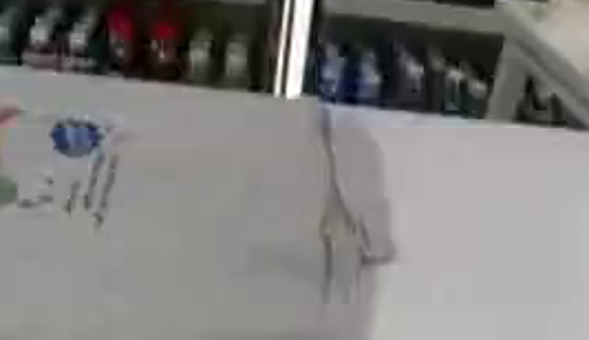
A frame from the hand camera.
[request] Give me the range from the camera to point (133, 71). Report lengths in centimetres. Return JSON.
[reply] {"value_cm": 140.4}
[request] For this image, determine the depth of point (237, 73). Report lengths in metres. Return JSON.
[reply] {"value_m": 1.423}
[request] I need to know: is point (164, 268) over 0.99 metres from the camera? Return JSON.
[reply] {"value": false}
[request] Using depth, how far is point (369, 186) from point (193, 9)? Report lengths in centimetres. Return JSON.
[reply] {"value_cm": 111.0}
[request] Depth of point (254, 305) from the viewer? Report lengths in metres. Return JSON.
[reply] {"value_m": 0.382}
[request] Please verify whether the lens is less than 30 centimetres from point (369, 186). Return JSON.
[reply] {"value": false}
